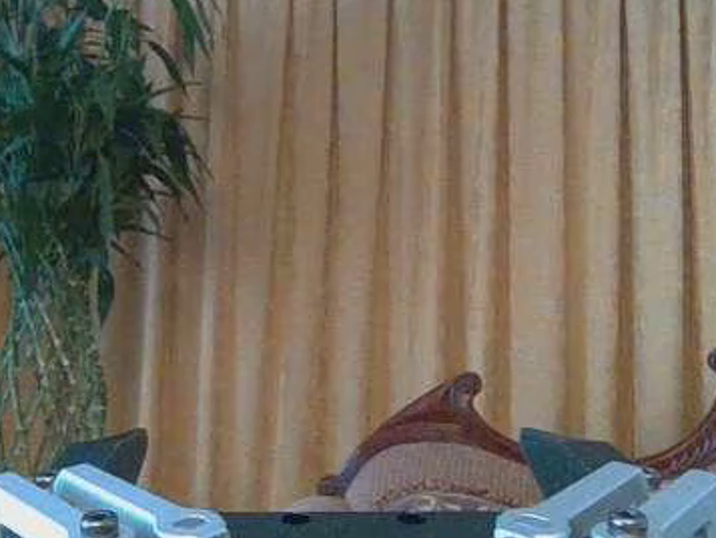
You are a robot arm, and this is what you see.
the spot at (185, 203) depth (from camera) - 2.56 metres
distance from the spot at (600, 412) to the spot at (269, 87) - 1.42 metres
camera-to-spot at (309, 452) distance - 2.48 metres
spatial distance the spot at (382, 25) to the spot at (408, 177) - 0.50 metres
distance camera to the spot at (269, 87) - 2.56 metres
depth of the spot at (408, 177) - 2.46 metres
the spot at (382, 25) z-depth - 2.52 metres
